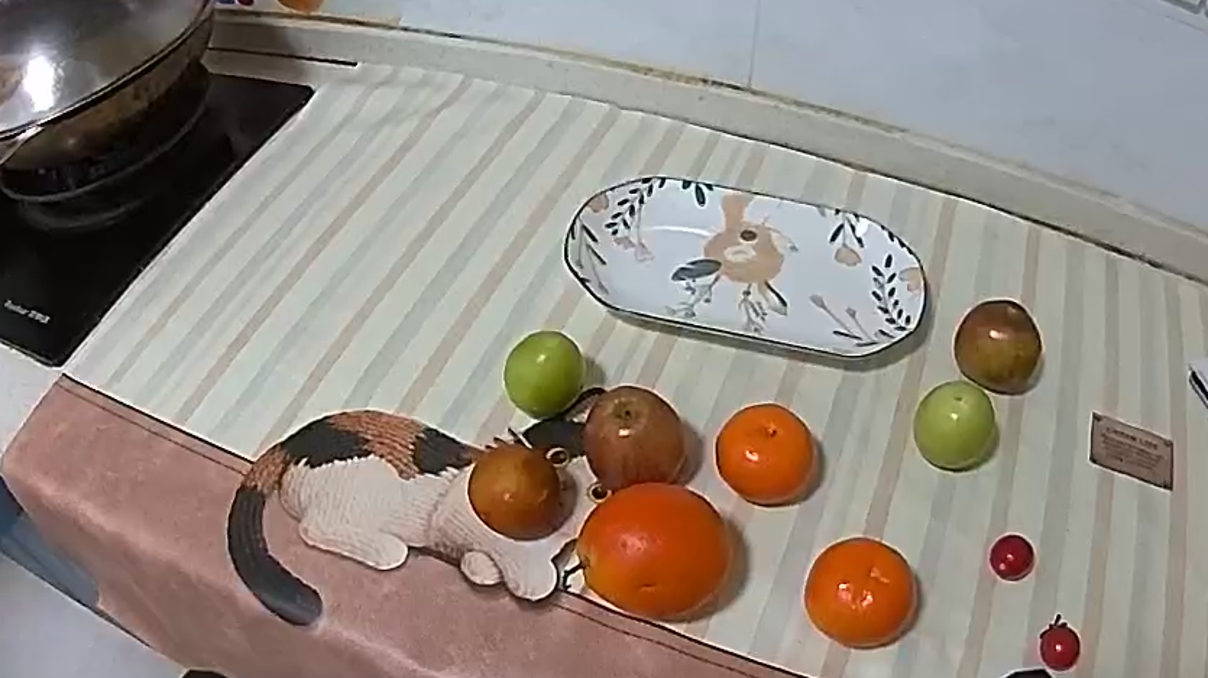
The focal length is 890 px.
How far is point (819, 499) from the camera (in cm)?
56.9
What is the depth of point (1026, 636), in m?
0.51
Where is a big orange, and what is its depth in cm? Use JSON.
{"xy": [658, 548], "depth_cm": 48.3}
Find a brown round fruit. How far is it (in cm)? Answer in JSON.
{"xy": [996, 346], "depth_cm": 59.4}
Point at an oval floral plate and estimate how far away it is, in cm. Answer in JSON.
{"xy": [794, 275], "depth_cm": 68.3}
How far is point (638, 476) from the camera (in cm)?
54.0
